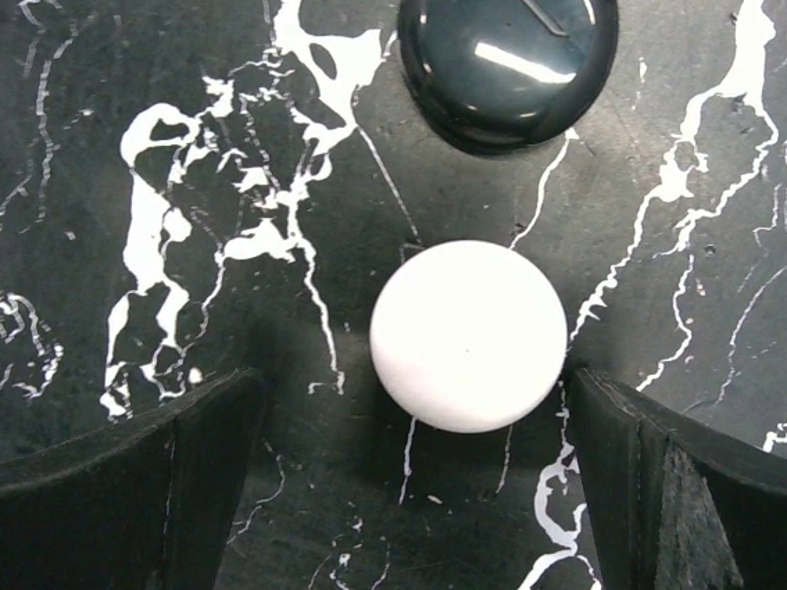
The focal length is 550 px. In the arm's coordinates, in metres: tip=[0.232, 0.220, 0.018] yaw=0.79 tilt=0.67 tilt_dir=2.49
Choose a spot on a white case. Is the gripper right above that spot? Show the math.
White case: at (468, 335)
Spot straight below the gripper: (415, 379)
Offset right in the image ≈ 0.014 m
Offset up in the image ≈ 0.015 m
Image right, in the arm's axes = (cos(yaw), sin(yaw)) = (cos(0.79), sin(0.79)) = (0.704, 0.710)
Image up, in the arm's axes = (-sin(yaw), cos(yaw)) = (-0.710, 0.704)
Move = offset right × image right + offset up × image up = 0.014 × (0.704, 0.710) + 0.015 × (-0.710, 0.704) = (-0.001, 0.020) m
Target = tip + move = (0.232, 0.220) + (-0.001, 0.020) = (0.231, 0.240) m
Distance to move = √((-0.001)² + 0.020²) = 0.02002 m
Lined up (within 0.02 m)? 0.02002 ≥ 0.02, so no
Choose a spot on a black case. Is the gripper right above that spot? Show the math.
Black case: at (507, 57)
Spot straight below the gripper: (415, 379)
Offset right in the image ≈ 0.022 m
Offset up in the image ≈ 0.078 m
Image right, in the arm's axes = (cos(yaw), sin(yaw)) = (cos(0.79), sin(0.79)) = (0.704, 0.710)
Image up, in the arm's axes = (-sin(yaw), cos(yaw)) = (-0.710, 0.704)
Move = offset right × image right + offset up × image up = 0.022 × (0.704, 0.710) + 0.078 × (-0.710, 0.704) = (-0.040, 0.071) m
Target = tip + move = (0.232, 0.220) + (-0.040, 0.071) = (0.192, 0.291) m
Distance to move = √((-0.040)² + 0.071²) = 0.081 m
Lined up (within 0.02 m)? 0.081 ≥ 0.02, so no
